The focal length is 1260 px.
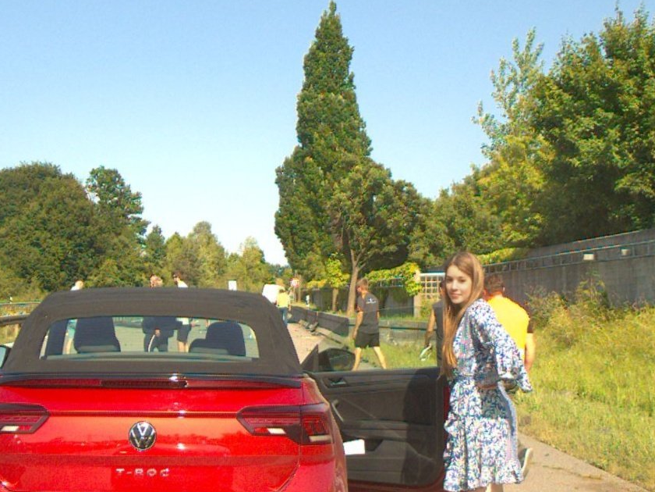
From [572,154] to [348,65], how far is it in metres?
35.4

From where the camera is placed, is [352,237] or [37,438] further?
[352,237]

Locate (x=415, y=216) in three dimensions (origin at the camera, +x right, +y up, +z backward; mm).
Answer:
(3606, 1146, -52553)

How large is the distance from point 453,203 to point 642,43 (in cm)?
2282

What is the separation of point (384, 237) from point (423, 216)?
1.82 meters

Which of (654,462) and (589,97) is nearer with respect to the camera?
(654,462)

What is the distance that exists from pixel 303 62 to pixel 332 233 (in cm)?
1388

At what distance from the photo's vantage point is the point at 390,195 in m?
51.5

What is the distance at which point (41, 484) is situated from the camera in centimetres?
496

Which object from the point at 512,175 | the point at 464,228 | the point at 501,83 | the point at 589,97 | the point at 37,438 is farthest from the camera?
the point at 464,228

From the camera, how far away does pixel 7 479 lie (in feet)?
16.3

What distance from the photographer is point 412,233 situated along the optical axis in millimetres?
51224

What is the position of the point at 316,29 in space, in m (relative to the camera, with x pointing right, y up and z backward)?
(-0.56, 10.38, -64.09)

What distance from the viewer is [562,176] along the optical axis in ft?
101

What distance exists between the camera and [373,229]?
5214cm

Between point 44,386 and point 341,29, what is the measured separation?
2363 inches

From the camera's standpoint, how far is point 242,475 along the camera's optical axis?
5.02 metres

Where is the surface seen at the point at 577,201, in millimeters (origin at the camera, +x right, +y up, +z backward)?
(6060, 1013, -31289)

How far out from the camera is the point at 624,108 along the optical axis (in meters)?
28.2

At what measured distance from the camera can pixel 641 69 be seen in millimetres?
28892

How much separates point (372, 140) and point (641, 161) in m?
34.8

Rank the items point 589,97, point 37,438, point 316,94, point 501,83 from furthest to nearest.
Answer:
point 316,94, point 501,83, point 589,97, point 37,438

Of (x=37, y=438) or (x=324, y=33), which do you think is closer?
(x=37, y=438)
